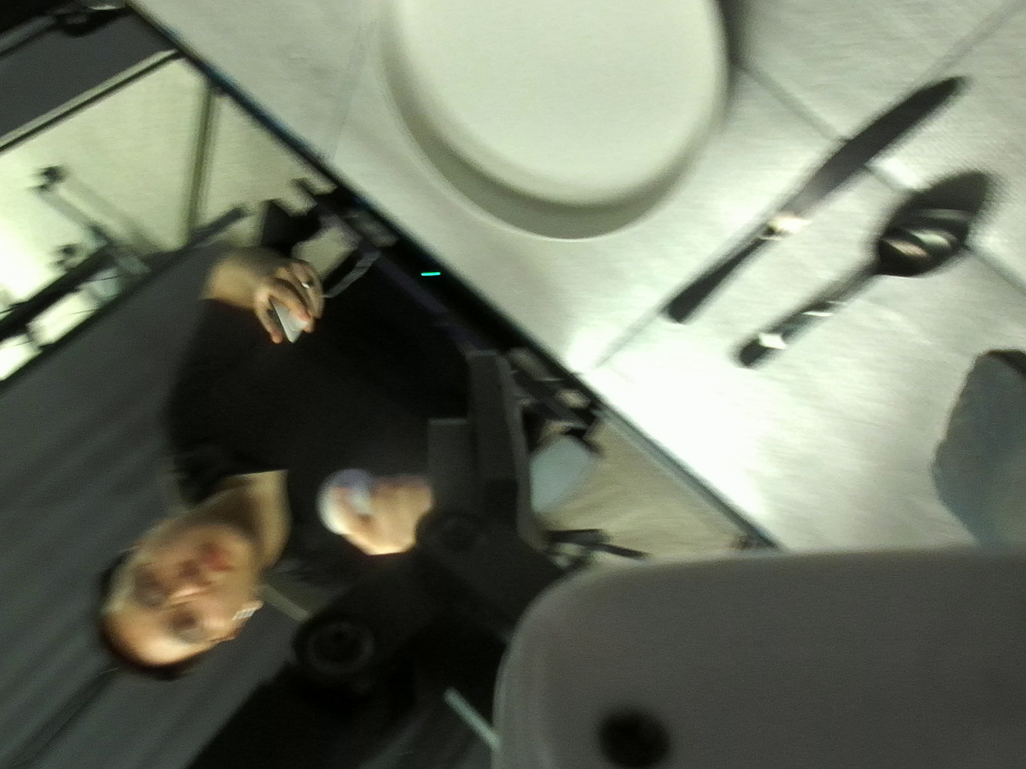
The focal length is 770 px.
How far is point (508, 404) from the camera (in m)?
0.130
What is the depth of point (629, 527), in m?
2.466
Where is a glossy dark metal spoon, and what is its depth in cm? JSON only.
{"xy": [923, 238], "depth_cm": 42.3}
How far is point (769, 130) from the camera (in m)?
0.444
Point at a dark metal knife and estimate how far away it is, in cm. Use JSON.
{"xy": [923, 102], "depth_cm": 38.7}
